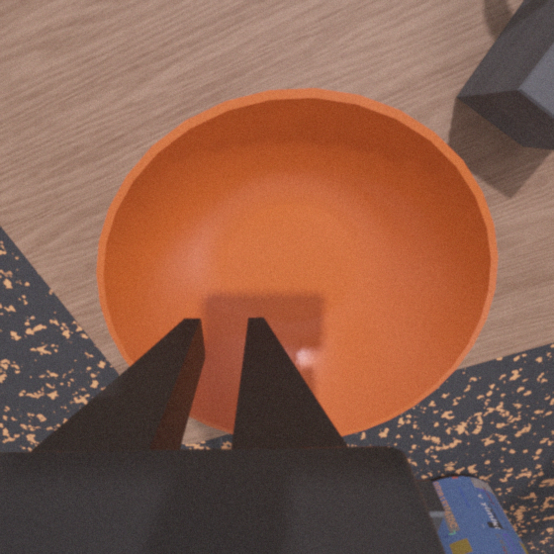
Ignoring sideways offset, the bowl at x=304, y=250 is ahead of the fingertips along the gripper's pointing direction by 87 mm.
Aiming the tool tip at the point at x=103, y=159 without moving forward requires 74 mm left and 50 mm up.
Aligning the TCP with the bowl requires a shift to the right.
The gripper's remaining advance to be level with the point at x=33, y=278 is 93 mm.
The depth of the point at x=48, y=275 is 203 mm.
